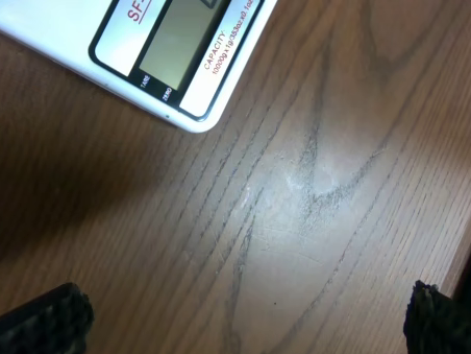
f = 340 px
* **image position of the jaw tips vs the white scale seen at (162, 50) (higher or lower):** lower
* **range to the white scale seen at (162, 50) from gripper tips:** 11.1 cm
